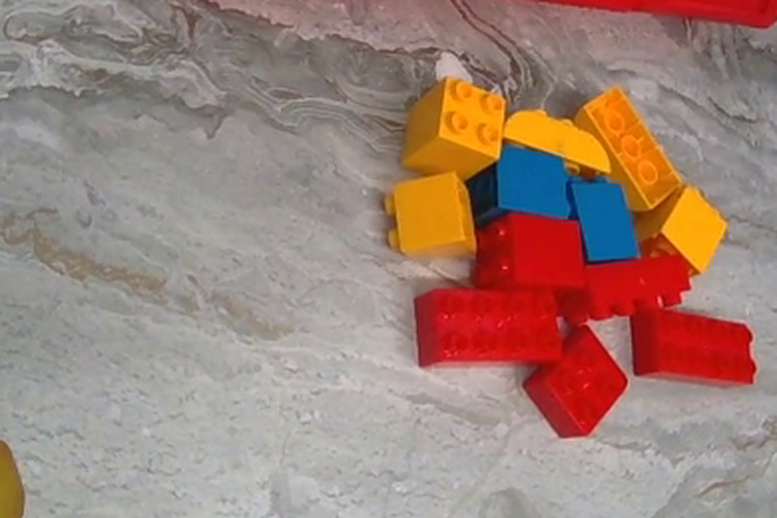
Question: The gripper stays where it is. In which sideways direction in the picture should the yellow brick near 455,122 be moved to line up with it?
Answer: left

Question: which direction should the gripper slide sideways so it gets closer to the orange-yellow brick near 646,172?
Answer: right

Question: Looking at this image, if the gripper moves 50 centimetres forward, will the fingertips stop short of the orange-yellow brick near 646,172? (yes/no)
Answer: no

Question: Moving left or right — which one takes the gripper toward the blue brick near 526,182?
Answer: right

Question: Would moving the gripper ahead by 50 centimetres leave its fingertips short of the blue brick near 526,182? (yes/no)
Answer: no

